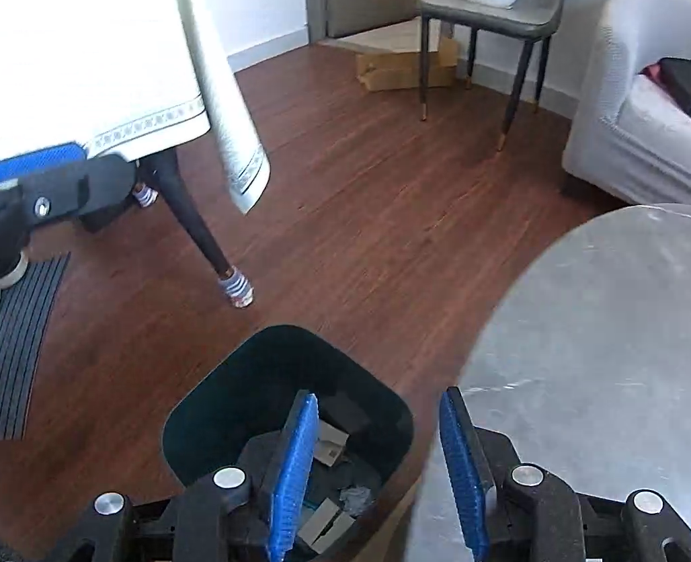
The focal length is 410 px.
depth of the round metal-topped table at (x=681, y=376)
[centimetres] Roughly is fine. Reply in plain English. The round metal-topped table at (x=681, y=376) appears at a camera distance of 15 cm.
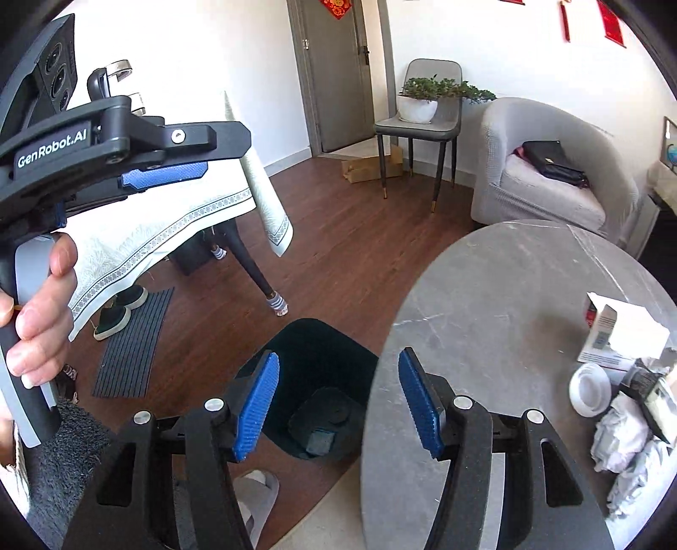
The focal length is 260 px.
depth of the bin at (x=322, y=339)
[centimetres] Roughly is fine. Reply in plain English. The bin at (x=322, y=339) appears at a camera distance of 52 cm.
